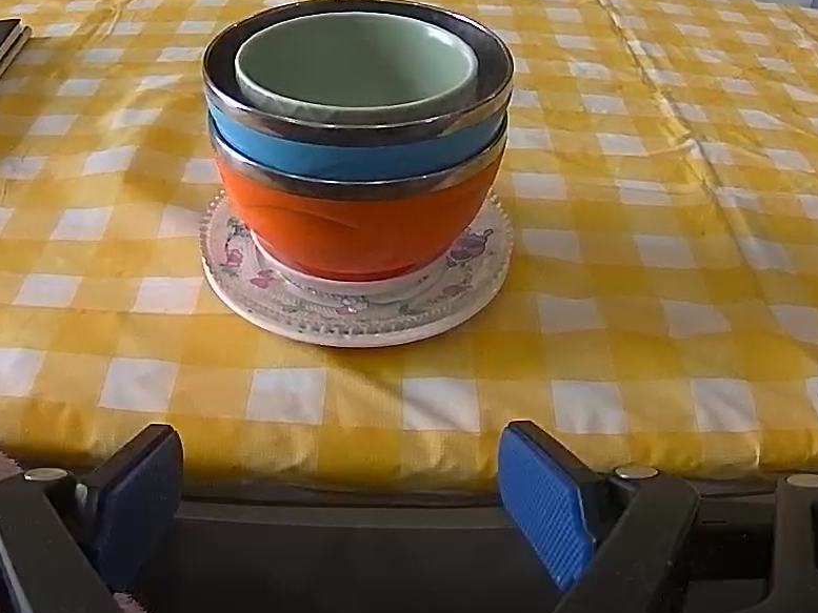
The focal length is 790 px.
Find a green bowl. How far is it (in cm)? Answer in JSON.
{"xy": [333, 64], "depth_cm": 35.7}
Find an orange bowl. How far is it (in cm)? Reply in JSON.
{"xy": [338, 230], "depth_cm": 31.7}
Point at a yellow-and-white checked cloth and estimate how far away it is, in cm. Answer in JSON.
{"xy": [731, 188], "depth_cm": 44.2}
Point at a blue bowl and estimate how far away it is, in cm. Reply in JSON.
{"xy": [297, 160], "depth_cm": 30.0}
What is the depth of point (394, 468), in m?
0.292
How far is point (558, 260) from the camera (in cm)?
38.6
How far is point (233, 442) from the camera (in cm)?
29.8
